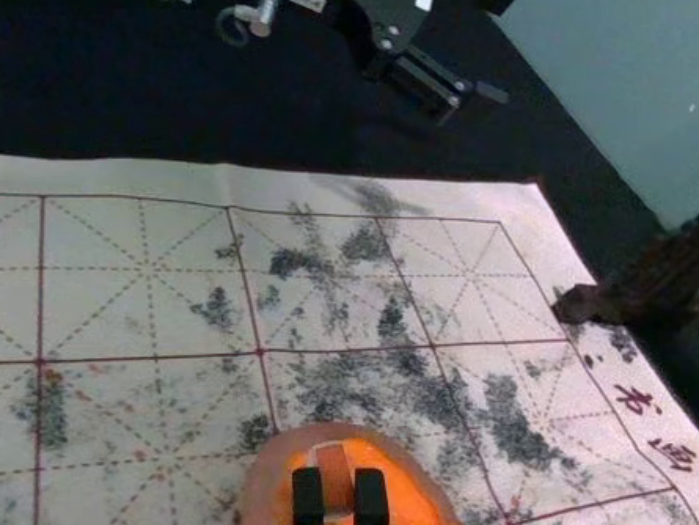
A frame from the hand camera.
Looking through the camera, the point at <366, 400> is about 30.1cm away.
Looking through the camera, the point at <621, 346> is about 39.2cm away.
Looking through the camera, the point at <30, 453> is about 22.8cm away.
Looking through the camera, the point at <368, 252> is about 37.4cm away.
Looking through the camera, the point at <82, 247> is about 30.2cm away.
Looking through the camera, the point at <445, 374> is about 32.9cm away.
